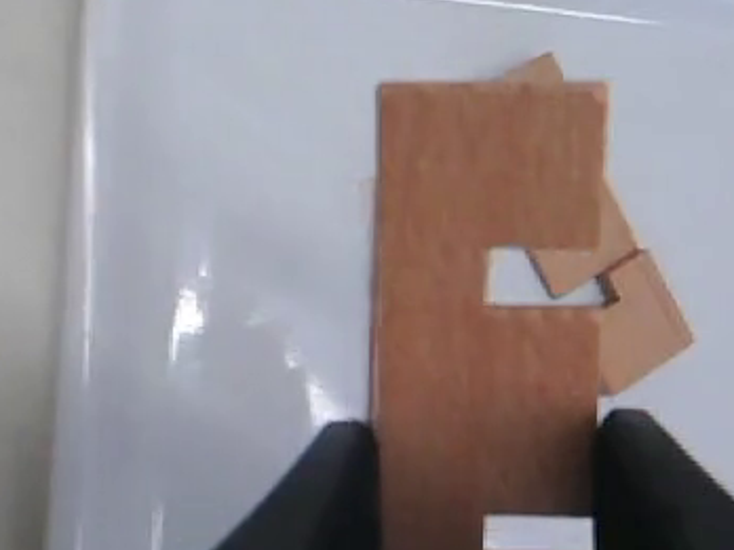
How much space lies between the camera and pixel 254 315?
8.43 inches

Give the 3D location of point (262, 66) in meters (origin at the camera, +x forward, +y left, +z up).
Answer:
(0.219, 0.022, 0.044)

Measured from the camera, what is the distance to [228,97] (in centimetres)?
21.6

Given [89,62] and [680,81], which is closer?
[89,62]

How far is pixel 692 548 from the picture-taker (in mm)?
84

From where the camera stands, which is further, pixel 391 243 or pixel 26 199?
pixel 26 199

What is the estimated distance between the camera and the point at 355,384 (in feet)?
0.719

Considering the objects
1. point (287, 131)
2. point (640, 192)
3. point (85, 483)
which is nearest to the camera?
point (85, 483)

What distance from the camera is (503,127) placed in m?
0.113

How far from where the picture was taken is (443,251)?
11.5cm

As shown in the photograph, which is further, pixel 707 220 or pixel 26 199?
pixel 707 220

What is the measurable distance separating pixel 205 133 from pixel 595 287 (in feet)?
0.309

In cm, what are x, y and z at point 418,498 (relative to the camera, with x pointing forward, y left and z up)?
(11.7, -0.6, -2.5)

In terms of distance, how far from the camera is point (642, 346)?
236mm

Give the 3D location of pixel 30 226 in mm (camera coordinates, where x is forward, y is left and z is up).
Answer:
(205, 64, 9)

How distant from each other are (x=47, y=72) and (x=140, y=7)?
0.072 ft

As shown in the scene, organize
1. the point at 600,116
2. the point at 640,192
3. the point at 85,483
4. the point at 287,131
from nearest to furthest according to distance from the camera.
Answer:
1. the point at 600,116
2. the point at 85,483
3. the point at 287,131
4. the point at 640,192

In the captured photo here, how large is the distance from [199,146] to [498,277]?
0.071 meters

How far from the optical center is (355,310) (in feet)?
0.724

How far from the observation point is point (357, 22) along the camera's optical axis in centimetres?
22.6

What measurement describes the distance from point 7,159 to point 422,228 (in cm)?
11.8

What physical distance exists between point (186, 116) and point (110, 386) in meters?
0.056

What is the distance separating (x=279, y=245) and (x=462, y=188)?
0.351 feet
